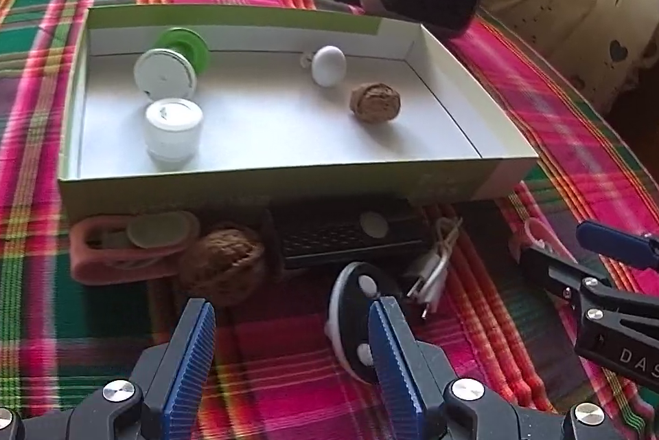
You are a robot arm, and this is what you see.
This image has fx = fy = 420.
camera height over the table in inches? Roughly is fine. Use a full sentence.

The camera is 6 inches above the table.

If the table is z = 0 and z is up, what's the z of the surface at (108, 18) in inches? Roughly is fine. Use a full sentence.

Relative to the table, the height of the surface at (108, 18) is 1 inch.

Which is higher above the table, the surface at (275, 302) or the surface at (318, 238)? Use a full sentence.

Of the surface at (275, 302) and the surface at (318, 238), the surface at (318, 238) is higher.

